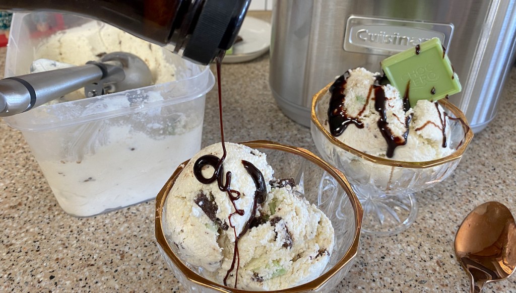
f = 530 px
Input: How far is the footed glass dessert dish at [386, 173] from me, looking through this camera? [cm] Roughly is fine. Answer in a sentence.
Output: The distance between the lens and the footed glass dessert dish at [386, 173] is 34 cm.
Input: Who's closer to the camera, the cuisinart logo badge or the white plate? Answer in a sentence.
Output: Of the cuisinart logo badge and the white plate, the shallower in depth is the cuisinart logo badge.
Input: How wide do my fingers need to spread to hold the footed glass dessert dish at [386, 173]? [cm] Roughly is fine. Answer in a sentence.
Output: The footed glass dessert dish at [386, 173] is approximately 10 cm in width.
Input: Actual length of the cuisinart logo badge, please. [cm] Roughly is fine. Answer in a sentence.
Output: Physically, the cuisinart logo badge is about 8 cm in length.
